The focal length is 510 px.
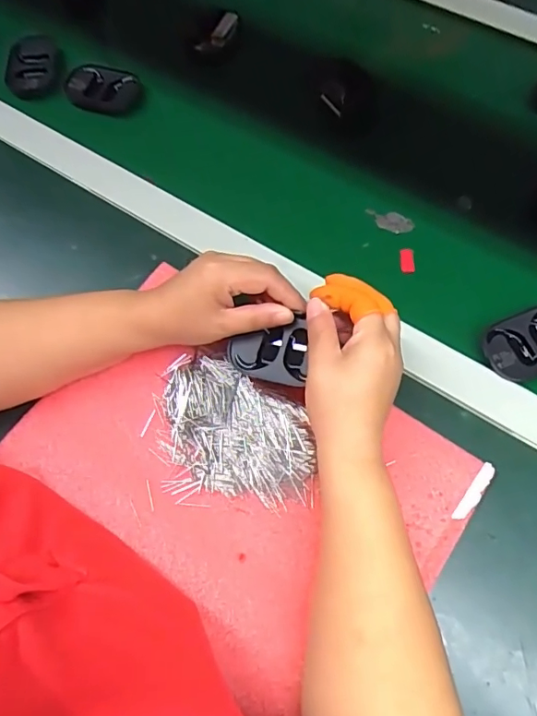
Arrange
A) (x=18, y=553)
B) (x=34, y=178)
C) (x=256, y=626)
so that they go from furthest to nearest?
(x=34, y=178) → (x=256, y=626) → (x=18, y=553)

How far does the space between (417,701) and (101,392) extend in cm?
32.2

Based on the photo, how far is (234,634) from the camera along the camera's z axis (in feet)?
1.23

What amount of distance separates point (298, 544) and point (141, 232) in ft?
1.12

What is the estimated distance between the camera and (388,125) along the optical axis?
557mm

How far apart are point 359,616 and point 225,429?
0.17 m

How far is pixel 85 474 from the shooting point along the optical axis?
42.4 cm

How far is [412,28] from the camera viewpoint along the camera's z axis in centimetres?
62.1

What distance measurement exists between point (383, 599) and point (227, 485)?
0.490 ft

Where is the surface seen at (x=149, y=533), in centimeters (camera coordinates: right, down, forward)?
(-9.4, 13.8, 40.3)

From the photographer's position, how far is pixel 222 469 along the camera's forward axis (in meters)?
0.42

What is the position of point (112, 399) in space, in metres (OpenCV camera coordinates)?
(-0.135, 0.035, 0.444)

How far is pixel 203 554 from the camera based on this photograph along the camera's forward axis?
397mm

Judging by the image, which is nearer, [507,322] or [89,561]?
[89,561]

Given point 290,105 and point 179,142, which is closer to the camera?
point 179,142

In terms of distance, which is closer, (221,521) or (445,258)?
(221,521)

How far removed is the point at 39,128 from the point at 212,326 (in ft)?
1.18

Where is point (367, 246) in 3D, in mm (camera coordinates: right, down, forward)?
(98, -110, 508)

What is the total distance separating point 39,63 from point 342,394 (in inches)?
22.02

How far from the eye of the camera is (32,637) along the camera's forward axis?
233 mm

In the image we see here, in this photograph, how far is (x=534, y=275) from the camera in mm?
481

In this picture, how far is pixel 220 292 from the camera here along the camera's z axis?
392 mm

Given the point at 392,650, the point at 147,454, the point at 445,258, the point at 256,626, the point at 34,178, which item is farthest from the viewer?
the point at 34,178
